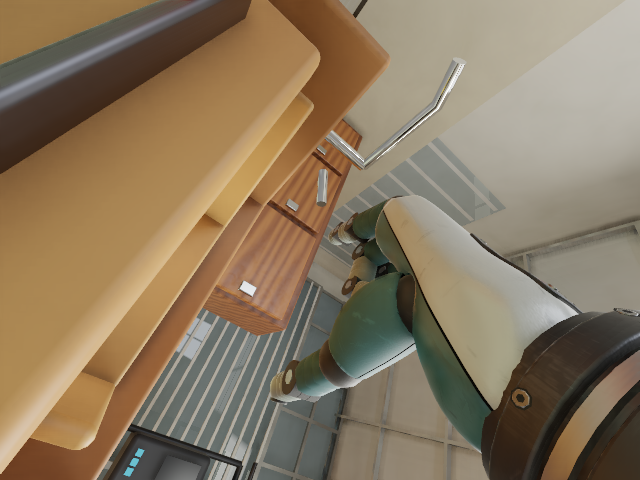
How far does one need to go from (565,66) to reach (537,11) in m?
0.35

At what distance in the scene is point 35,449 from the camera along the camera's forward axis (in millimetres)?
129

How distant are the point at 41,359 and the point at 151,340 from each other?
0.15 meters

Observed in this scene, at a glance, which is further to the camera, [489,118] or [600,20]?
[489,118]

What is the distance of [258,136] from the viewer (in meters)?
0.07

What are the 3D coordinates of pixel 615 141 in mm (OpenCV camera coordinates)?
(1651, -550, 1521)

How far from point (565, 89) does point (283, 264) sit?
1703 mm

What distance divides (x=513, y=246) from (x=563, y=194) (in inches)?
23.82

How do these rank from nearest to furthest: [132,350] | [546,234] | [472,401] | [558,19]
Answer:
[472,401], [132,350], [558,19], [546,234]

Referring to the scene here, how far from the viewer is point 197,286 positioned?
0.636ft

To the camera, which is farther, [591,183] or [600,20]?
[591,183]

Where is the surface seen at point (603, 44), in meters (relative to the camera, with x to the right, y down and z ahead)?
(1.301, -0.897, 1.249)

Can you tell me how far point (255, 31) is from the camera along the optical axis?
0.09m

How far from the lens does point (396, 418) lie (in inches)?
95.56

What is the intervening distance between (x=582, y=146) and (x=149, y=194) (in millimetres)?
2260

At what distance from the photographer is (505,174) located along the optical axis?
73.37 inches

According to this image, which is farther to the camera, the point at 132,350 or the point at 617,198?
the point at 617,198

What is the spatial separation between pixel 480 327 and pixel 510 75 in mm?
1804

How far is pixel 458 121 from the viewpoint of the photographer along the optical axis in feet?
5.29

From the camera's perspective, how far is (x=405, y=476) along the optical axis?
209.2 cm

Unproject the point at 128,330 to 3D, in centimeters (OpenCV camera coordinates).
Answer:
(-10.7, 5.1, 15.2)

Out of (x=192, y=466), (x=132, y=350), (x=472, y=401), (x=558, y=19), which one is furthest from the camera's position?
(x=192, y=466)

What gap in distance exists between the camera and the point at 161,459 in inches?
58.80
